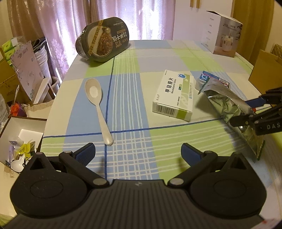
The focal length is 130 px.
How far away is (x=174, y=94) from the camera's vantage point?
238 millimetres

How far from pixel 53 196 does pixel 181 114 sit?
0.703ft

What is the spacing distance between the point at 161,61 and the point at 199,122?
23.6cm

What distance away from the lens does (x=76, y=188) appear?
5.1 cm

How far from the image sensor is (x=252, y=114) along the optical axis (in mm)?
155

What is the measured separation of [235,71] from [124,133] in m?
0.447

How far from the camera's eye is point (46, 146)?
187 mm

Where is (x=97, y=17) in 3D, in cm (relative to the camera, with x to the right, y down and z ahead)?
(-39.3, -89.9, 96.3)

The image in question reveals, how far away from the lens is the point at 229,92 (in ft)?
0.618

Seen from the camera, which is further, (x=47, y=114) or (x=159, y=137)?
(x=47, y=114)

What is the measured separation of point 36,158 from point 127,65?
0.337 m

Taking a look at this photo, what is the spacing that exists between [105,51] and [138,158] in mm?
322

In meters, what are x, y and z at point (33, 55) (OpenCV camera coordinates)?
(-0.891, -0.482, 0.769)

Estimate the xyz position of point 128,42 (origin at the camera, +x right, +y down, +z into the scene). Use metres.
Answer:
(-0.041, -0.289, 0.493)

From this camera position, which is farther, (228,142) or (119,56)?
(119,56)

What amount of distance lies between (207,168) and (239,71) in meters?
0.498

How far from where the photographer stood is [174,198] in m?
0.048

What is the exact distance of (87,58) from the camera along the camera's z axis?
1.107 feet

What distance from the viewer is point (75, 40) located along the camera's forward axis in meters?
1.089

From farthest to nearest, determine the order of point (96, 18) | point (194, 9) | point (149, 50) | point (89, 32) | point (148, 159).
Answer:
point (96, 18) > point (194, 9) > point (149, 50) > point (89, 32) > point (148, 159)

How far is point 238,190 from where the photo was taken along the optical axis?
0.042 m

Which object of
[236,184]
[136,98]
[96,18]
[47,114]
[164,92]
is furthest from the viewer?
[96,18]

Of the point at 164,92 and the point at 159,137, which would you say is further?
the point at 164,92
